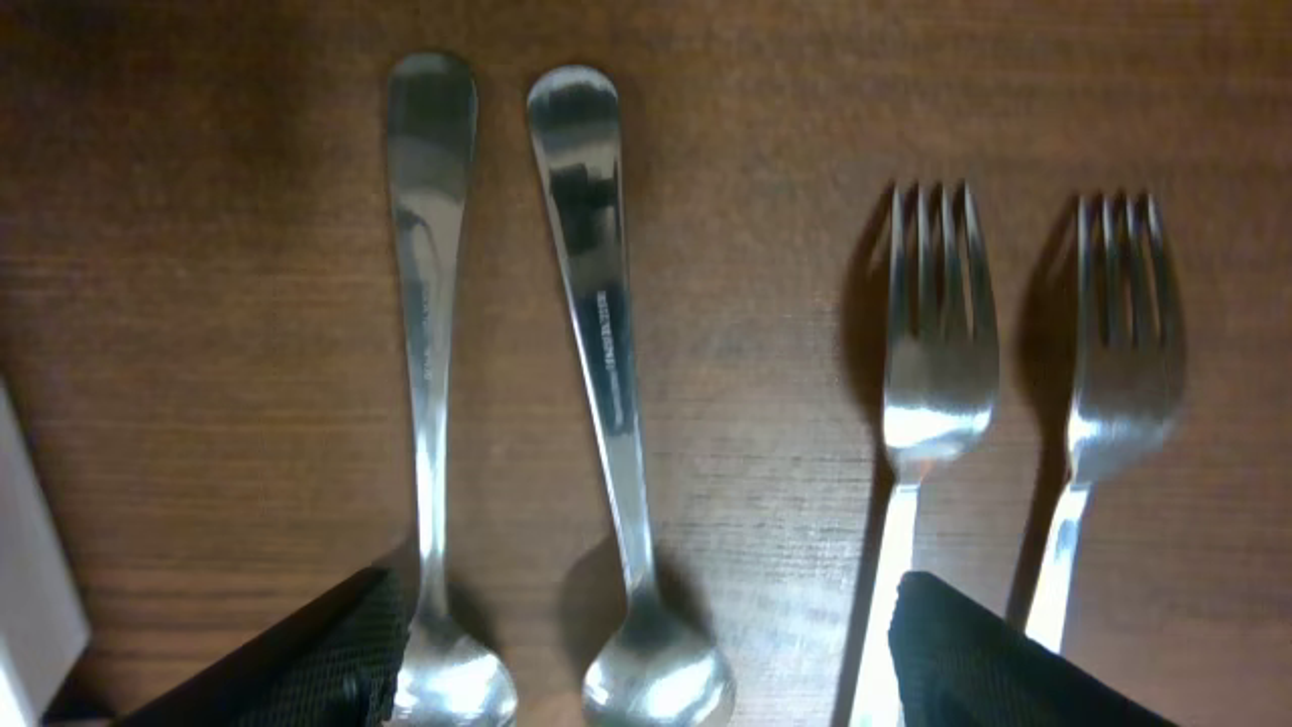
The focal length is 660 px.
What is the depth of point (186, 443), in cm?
15.9
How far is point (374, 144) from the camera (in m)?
0.142
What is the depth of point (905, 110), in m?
0.147
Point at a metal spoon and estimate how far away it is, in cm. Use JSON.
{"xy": [657, 683], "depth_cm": 18.3}
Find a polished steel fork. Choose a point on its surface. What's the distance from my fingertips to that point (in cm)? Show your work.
Where the fingertips would meet: pixel (638, 601), depth ~ 9.5 cm
Polished steel fork: pixel (1127, 384), depth ~ 15.3 cm
Forward = object depth - fingertip depth = 15.3 - 9.5 = 5.8 cm
Right of the fingertips ~ 11.5 cm
Down from the fingertips ~ -2.9 cm
Total distance = sqrt(forward**2 + right**2 + down**2) = sqrt(5.8**2 + 11.5**2 + (-2.9)**2) = 13.2 cm
